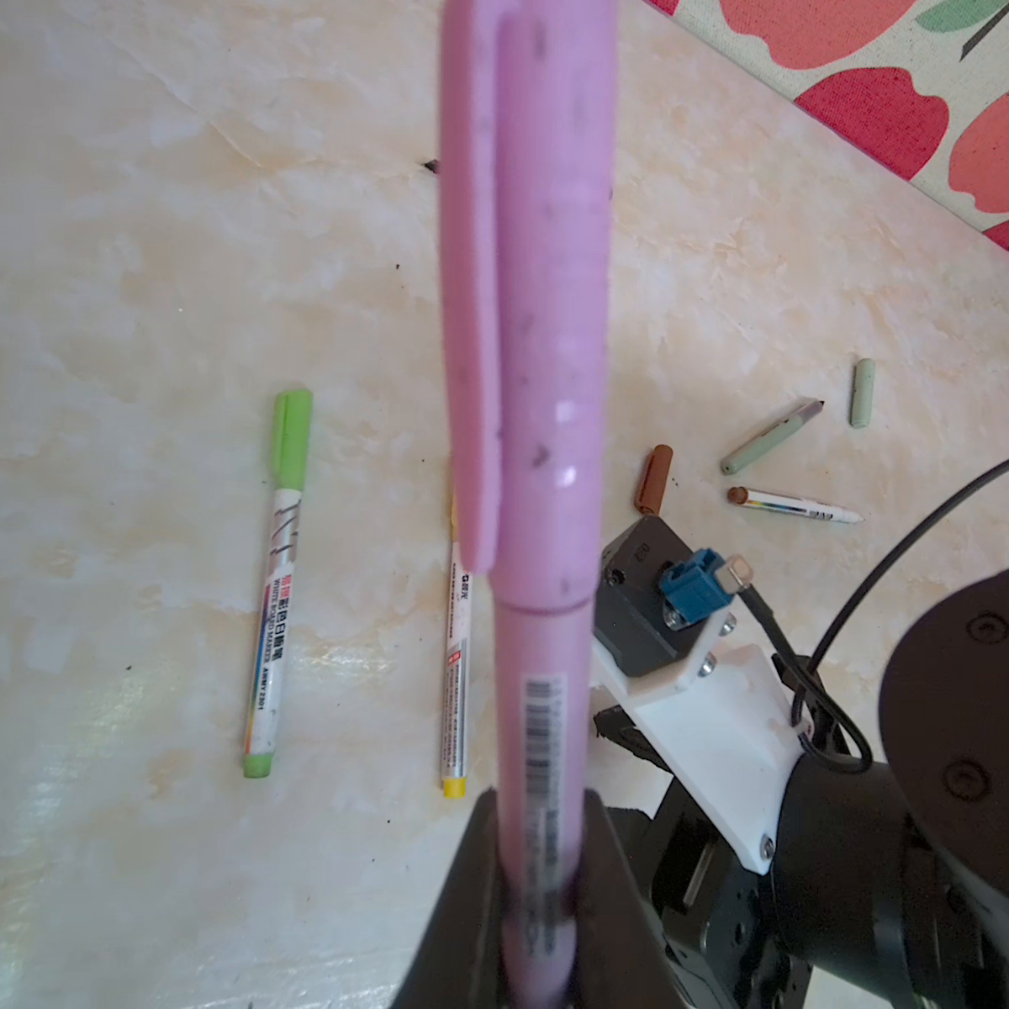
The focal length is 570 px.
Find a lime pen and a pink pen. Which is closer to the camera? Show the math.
Lime pen: pixel (293, 408), depth ≈ 23.5 cm
Pink pen: pixel (528, 54), depth ≈ 4.7 cm
Depths: 4.7 < 23.5
Closer to the camera: pink pen
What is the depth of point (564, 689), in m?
0.07
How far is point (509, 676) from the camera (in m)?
0.07
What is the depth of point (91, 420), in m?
0.21
